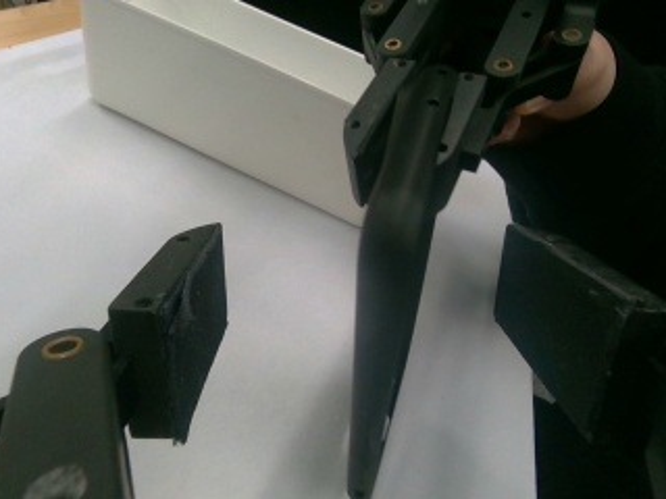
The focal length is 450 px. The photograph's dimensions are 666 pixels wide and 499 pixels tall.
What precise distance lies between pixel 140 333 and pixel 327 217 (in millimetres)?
286

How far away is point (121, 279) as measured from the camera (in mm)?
253

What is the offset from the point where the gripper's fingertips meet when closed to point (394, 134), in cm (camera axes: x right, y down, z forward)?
(1.0, -3.2, 0.5)

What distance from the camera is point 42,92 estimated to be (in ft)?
1.158

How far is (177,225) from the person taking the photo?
0.297 metres

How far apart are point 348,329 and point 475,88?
181mm

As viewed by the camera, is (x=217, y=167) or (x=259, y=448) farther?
(x=217, y=167)

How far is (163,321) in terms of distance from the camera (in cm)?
7.2

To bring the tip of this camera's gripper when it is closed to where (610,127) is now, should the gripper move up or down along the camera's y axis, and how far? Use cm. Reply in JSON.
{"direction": "up", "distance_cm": 6.1}

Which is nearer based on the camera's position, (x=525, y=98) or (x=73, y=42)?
(x=525, y=98)

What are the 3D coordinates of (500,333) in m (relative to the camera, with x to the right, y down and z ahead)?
(0.117, 0.059, 0.320)

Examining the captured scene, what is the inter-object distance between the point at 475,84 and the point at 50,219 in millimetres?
254

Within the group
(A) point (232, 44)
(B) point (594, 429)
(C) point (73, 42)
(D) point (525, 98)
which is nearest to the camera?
(B) point (594, 429)

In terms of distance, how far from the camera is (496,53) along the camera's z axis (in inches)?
5.46

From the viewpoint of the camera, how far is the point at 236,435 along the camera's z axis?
0.212m

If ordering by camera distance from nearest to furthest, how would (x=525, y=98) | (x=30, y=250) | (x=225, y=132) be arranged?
(x=525, y=98), (x=30, y=250), (x=225, y=132)

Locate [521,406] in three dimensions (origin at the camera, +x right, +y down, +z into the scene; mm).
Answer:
(116, 97, 281)

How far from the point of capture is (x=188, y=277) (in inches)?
3.18

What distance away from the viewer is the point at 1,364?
0.655 ft

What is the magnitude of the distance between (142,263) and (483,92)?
0.213 metres

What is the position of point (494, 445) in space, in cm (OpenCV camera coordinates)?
(9.0, 11.0, 25.4)

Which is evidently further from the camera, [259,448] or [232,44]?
[232,44]

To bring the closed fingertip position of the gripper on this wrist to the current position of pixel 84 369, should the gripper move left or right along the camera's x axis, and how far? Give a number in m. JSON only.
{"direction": "left", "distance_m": 0.041}

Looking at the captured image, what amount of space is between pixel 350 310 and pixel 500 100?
0.596 ft

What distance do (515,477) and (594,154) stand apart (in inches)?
6.84

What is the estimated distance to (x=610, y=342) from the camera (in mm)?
71

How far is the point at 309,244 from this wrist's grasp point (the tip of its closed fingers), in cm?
21.4
